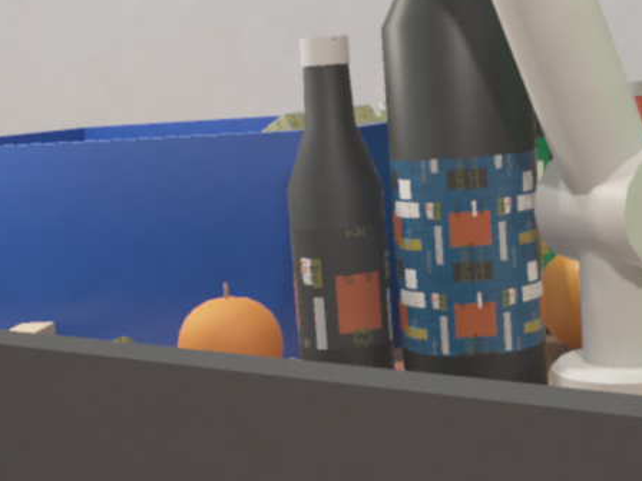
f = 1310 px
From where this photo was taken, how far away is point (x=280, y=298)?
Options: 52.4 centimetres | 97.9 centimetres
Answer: 97.9 centimetres
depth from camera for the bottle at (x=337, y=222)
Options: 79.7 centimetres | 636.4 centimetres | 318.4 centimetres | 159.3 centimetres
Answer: 79.7 centimetres
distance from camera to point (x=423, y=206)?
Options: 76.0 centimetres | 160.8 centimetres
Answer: 76.0 centimetres
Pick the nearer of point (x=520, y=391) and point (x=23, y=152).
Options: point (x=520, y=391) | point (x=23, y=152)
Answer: point (x=520, y=391)
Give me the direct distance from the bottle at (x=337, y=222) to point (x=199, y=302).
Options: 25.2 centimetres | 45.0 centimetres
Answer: 25.2 centimetres
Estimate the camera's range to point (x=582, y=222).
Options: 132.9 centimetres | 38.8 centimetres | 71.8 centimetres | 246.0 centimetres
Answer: 71.8 centimetres
